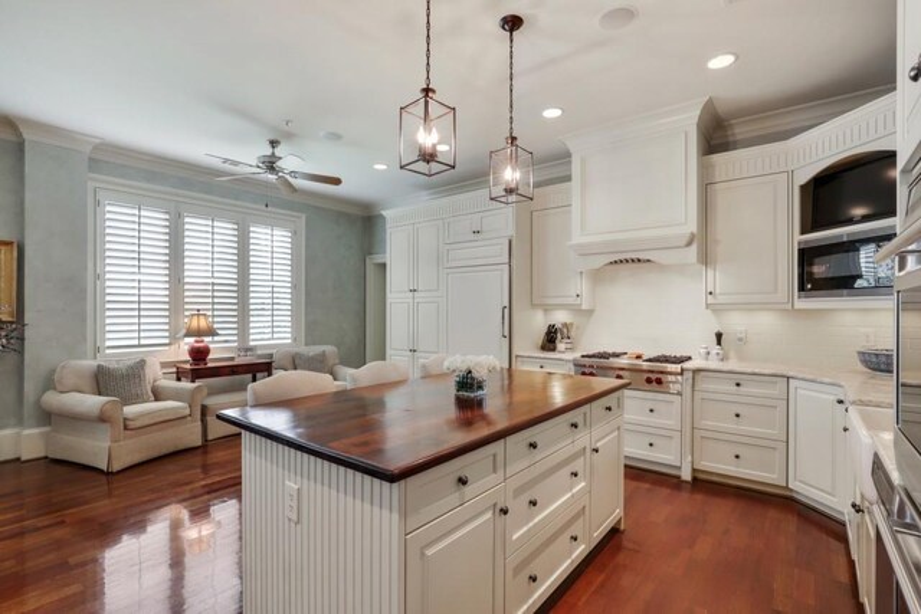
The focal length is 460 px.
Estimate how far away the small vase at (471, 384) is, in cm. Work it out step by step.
Opposite edges: (454, 384), (485, 384)
True span ≈ 16.0 cm
Apparent span = 485 − 454 = 31 px
Depth = focal length × true span / apparent span = 460 × 16.0 / 31 = 237.4 cm
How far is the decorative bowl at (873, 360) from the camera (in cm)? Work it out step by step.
Opposite edges: (858, 359), (894, 361)
True span ≈ 22.9 cm
Apparent span = √((894 − 858)² + (361 − 359)²) = 36 px
Depth = focal length × true span / apparent span = 460 × 22.9 / 36 = 292.6 cm
